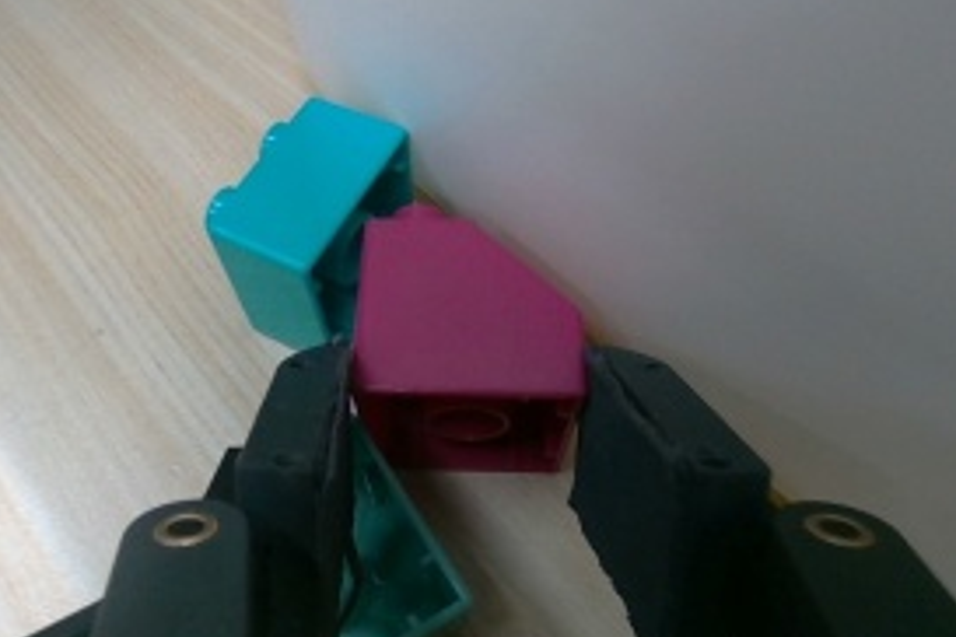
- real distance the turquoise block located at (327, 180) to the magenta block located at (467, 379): 0.038 m
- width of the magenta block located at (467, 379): 0.029 m
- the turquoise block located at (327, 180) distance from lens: 0.111 m
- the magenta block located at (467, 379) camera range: 0.095 m
